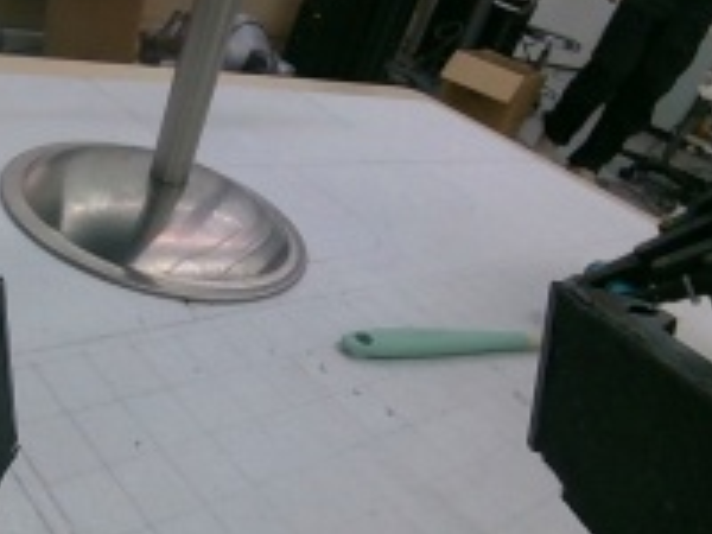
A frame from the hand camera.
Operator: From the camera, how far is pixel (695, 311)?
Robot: Roughly 52.9 cm.
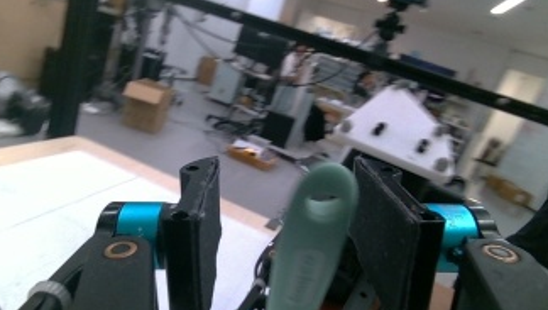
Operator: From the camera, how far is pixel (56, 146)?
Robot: Roughly 63.0 cm.
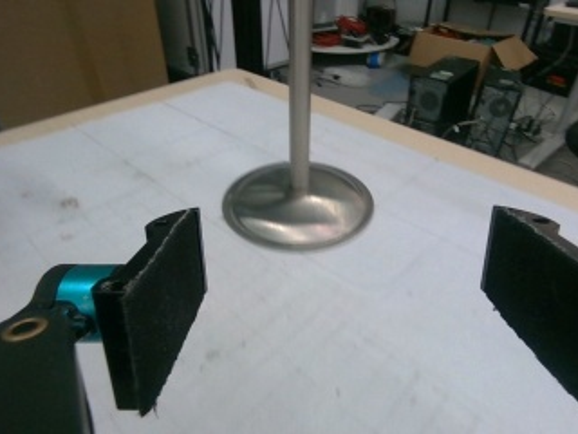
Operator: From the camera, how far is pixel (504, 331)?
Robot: Roughly 26.4 cm.
